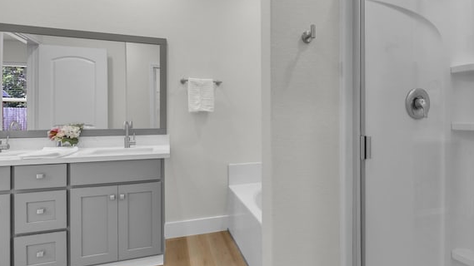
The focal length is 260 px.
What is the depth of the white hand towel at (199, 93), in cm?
251.8
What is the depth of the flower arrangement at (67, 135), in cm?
213.5
